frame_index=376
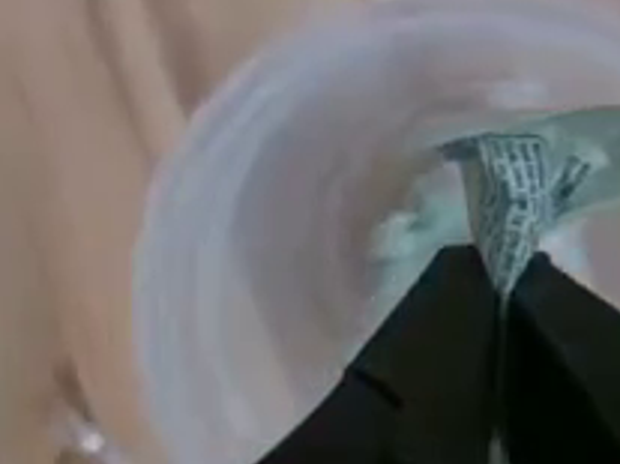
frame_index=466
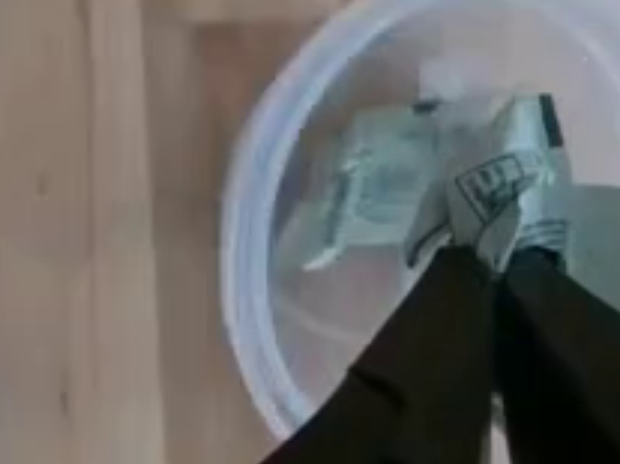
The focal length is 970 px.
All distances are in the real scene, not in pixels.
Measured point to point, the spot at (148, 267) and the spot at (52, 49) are 1.9 in apart.
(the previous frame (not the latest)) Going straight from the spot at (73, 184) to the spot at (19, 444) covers 2.5 in.
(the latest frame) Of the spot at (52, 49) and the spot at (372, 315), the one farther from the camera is the spot at (372, 315).
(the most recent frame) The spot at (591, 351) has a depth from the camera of 3.1 in.
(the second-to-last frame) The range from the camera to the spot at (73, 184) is 8.7 in.
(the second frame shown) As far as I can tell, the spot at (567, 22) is 7.4 in from the camera.
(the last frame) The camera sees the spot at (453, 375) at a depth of 3.0 in.
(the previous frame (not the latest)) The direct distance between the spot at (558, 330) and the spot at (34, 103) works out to 6.4 in.
